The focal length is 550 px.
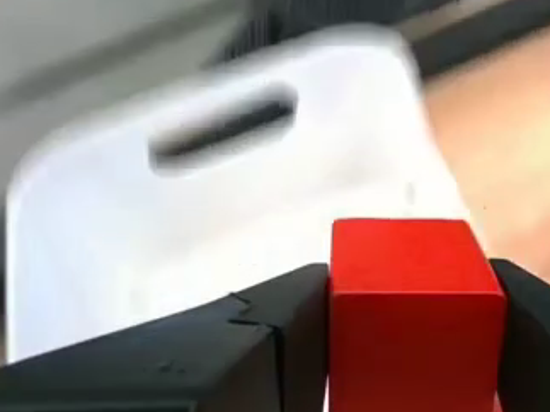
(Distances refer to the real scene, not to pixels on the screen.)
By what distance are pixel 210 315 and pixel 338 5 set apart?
2.398 feet

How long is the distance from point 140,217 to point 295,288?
0.473 ft

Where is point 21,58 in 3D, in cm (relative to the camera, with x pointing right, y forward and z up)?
(-80.7, 188.8, 47.6)

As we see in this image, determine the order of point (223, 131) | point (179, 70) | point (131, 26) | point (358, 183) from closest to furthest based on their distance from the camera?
point (223, 131), point (358, 183), point (179, 70), point (131, 26)

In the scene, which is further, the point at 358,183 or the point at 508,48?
the point at 508,48

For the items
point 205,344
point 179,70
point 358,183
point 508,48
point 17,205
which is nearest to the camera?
point 205,344

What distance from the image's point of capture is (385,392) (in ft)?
0.29

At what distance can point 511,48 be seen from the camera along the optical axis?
0.908ft

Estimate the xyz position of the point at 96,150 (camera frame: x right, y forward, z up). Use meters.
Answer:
(-0.061, 0.201, 0.019)

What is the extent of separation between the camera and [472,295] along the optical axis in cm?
8.4

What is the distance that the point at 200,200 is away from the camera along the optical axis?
229 millimetres

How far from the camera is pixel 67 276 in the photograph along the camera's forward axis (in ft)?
0.65

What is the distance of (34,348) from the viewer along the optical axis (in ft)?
0.56

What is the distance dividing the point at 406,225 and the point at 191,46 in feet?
5.55

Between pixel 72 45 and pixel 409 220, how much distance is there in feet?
6.38

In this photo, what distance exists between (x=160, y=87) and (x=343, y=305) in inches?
63.98

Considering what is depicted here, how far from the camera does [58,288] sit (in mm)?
193

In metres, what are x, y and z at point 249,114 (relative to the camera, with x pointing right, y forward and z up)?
(-0.009, 0.206, 0.034)

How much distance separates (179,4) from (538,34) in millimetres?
1722

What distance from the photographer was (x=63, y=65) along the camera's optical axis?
180.8cm

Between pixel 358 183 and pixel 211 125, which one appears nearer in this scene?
pixel 211 125

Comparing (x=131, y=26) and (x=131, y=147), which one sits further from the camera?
(x=131, y=26)

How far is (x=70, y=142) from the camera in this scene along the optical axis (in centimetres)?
20.0
